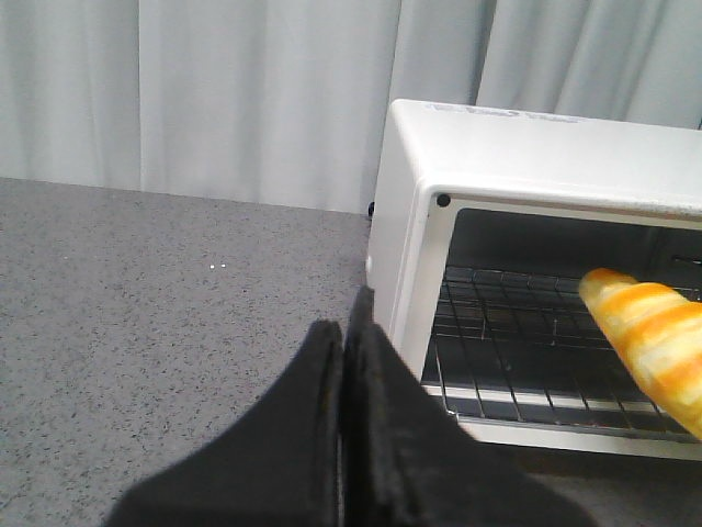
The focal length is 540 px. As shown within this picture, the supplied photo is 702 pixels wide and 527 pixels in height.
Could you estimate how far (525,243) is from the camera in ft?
1.661

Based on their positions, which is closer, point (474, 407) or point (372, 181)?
point (474, 407)

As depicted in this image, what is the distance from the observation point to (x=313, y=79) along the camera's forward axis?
0.668m

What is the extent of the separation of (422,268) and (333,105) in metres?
0.406

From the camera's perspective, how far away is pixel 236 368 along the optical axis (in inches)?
17.39

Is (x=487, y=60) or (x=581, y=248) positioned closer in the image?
(x=581, y=248)

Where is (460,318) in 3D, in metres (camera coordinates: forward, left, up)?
(0.477, -0.096, -0.071)

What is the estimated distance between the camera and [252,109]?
0.681m

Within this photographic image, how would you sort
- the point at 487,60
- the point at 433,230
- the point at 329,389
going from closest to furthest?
the point at 329,389 → the point at 433,230 → the point at 487,60

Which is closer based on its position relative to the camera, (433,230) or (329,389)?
(329,389)

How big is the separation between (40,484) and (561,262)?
0.449 m

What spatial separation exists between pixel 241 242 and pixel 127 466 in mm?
320

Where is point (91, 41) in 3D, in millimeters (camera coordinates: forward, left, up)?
(638, 306, 233)

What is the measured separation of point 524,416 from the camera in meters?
0.371

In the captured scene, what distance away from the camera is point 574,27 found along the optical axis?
641mm

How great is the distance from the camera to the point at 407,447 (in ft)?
0.229

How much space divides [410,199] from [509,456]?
0.206 m

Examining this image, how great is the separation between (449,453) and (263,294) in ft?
1.594

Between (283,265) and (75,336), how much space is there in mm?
219

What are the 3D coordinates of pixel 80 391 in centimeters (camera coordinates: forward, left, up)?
(40.1, 20.1, -11.3)

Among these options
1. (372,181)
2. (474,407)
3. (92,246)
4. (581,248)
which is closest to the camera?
(474,407)

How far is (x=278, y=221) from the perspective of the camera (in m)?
0.698

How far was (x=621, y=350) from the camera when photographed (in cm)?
35.3
